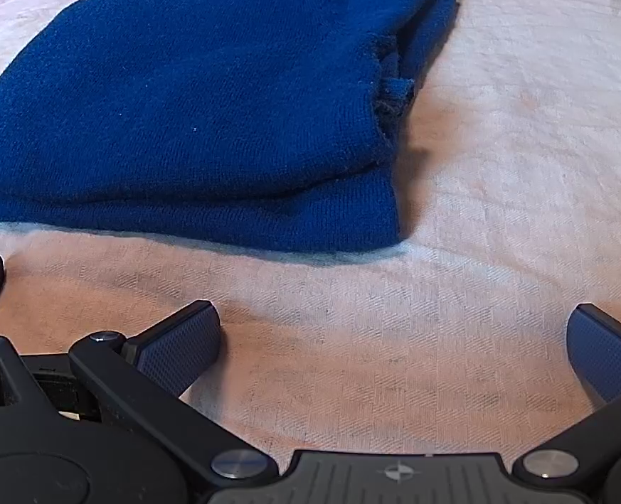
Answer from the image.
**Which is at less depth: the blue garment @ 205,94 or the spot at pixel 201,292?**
the spot at pixel 201,292

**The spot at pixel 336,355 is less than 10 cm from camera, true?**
no

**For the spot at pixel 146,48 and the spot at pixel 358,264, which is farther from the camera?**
the spot at pixel 146,48

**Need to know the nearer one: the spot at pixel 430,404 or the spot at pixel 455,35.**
the spot at pixel 430,404

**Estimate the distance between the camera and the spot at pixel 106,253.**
17.8 cm

